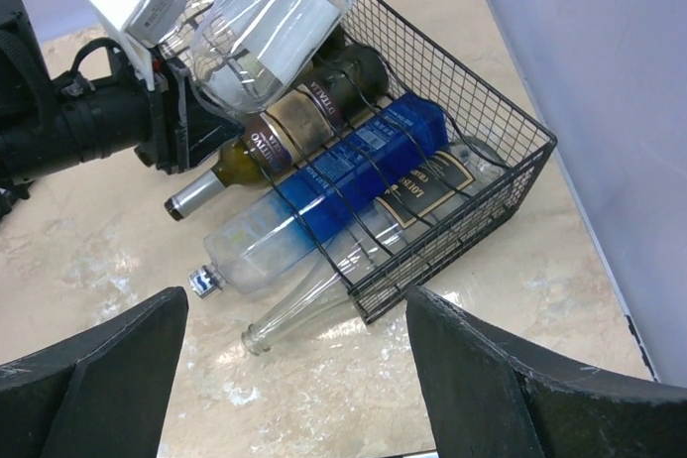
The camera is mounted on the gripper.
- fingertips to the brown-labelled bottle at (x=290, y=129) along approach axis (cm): 32.8
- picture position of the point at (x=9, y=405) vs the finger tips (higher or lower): lower
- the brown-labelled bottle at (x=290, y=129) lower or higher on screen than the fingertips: higher
